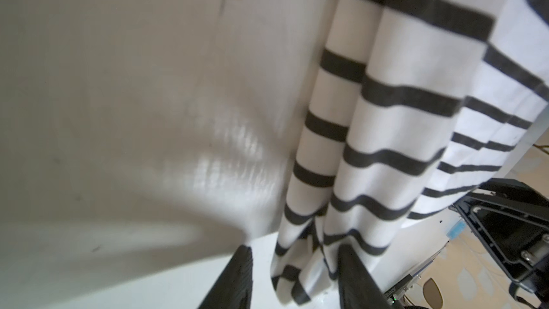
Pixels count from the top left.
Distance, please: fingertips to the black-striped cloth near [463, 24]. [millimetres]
96 mm
